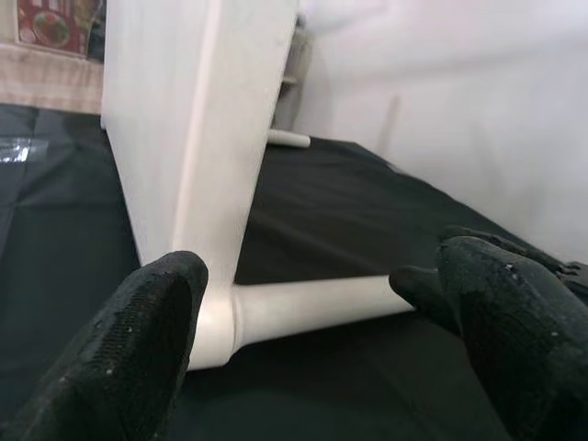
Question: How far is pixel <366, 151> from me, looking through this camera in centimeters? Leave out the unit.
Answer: 89.9

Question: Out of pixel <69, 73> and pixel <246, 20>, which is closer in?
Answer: pixel <246, 20>

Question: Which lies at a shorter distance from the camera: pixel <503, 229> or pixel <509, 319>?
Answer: pixel <509, 319>

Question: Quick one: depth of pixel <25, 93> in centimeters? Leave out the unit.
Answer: 104.8

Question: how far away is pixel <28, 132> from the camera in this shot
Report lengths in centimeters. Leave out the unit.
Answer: 49.5

